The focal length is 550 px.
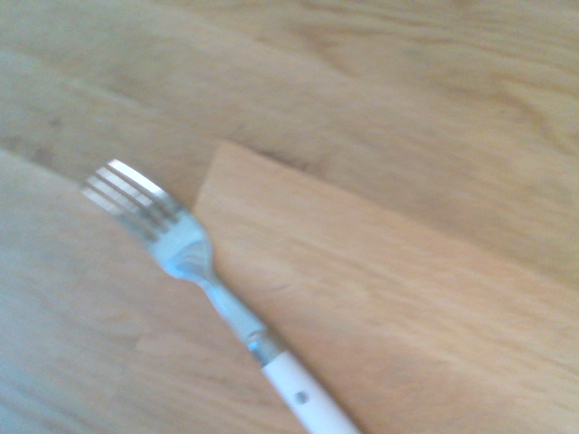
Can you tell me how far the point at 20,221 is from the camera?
0.830ft

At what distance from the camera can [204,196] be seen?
24.0 cm

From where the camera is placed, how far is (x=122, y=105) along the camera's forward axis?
0.821 feet

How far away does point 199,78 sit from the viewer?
0.246 metres

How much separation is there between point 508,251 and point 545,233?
1.6 cm

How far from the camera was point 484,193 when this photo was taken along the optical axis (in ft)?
0.729

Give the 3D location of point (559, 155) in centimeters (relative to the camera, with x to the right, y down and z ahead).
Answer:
(10.6, -2.2, 21.8)

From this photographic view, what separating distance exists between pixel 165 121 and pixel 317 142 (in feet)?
0.229

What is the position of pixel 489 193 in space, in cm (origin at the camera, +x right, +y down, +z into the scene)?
(8.0, -0.7, 22.2)

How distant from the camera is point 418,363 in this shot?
0.221 meters

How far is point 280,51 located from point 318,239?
0.084m

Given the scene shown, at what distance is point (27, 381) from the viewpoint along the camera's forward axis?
0.247 metres

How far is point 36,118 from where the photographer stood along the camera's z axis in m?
0.256

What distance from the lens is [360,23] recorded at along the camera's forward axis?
0.774 feet

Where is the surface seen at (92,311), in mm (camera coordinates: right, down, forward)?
(-87, 44, 244)

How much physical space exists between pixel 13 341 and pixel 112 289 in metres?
0.053

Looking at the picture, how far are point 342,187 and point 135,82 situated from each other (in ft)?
0.348

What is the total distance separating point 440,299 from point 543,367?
0.150ft
